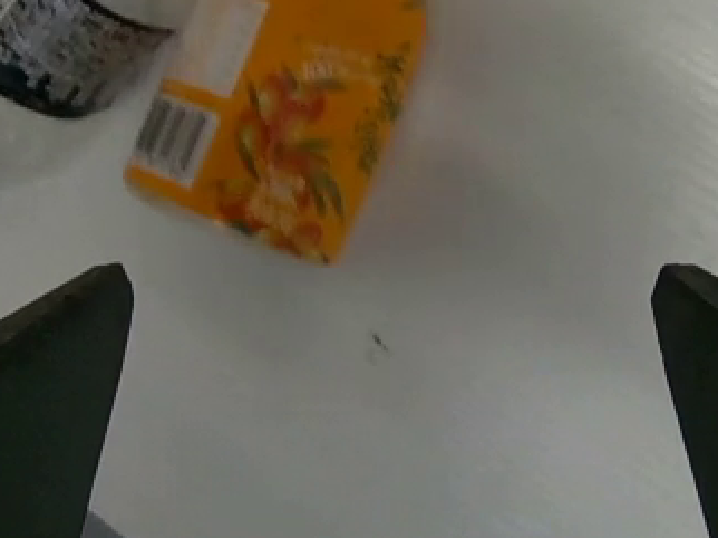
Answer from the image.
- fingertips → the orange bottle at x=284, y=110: 3.1in
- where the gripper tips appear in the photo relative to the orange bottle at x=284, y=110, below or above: below
